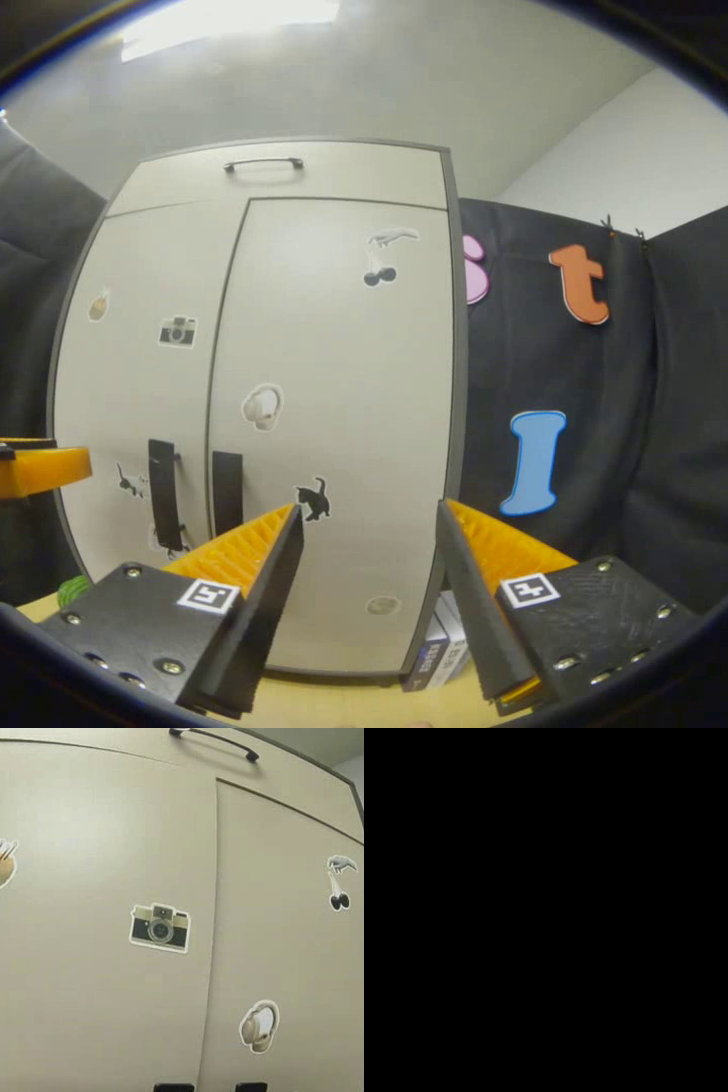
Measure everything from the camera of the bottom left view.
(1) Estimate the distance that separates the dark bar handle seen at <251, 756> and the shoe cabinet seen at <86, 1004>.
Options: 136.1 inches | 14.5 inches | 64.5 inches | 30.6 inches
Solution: 14.5 inches
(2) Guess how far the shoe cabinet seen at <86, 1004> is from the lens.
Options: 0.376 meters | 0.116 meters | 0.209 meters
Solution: 0.209 meters
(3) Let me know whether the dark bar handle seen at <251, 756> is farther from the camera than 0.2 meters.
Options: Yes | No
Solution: Yes
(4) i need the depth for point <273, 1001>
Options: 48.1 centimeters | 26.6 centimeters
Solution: 26.6 centimeters
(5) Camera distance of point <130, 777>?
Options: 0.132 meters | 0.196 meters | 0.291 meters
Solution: 0.291 meters
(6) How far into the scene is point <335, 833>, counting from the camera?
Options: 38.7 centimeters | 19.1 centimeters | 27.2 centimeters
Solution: 38.7 centimeters
